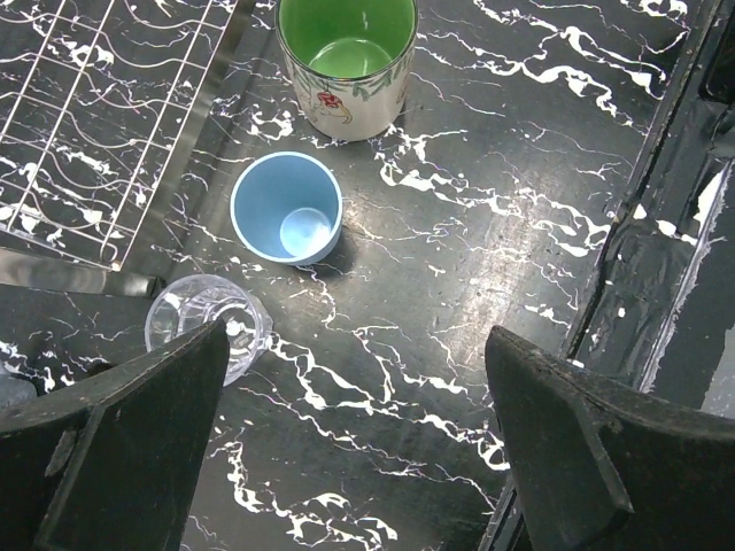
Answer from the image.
sideways alignment to the blue cup ... 6.0 centimetres left.
the blue cup distance along gripper axis ... 21.8 centimetres.
